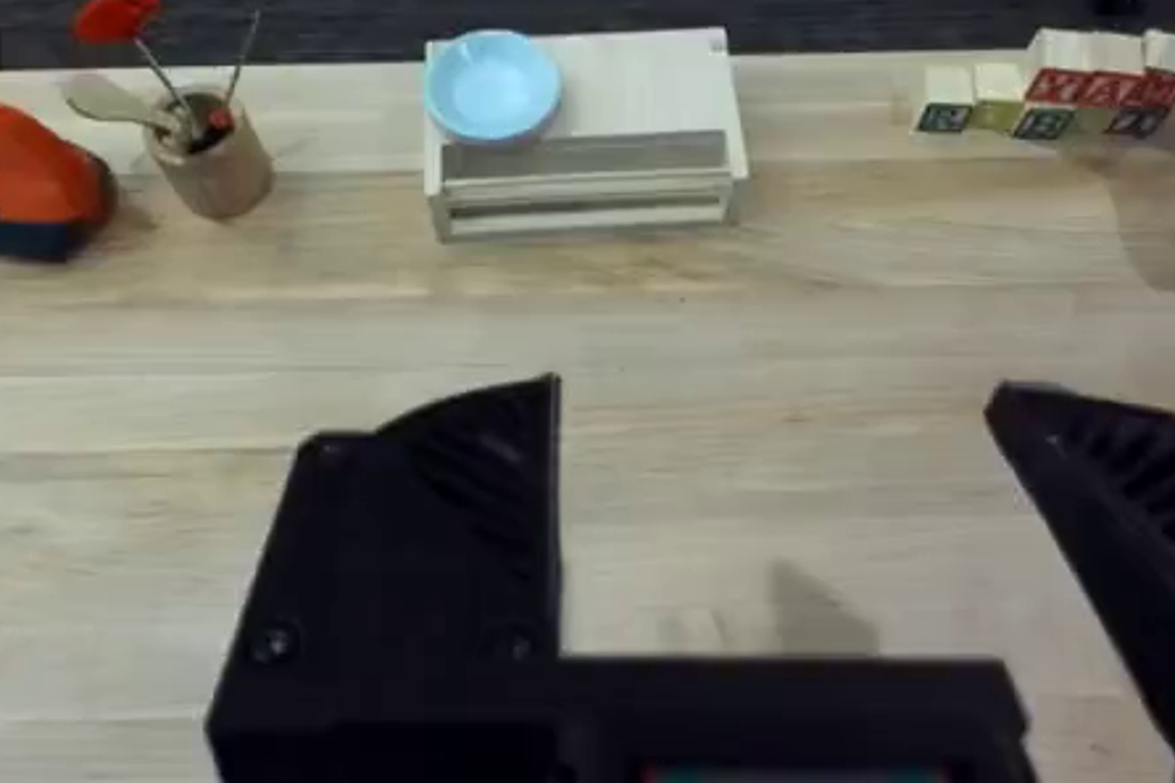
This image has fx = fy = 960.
**Question:** width of the pale dish? No need to be exact.
**Answer:** roughly 80 mm

**Question:** Range to the pale dish? No need to be exact.
**Answer:** 559 mm from the camera.

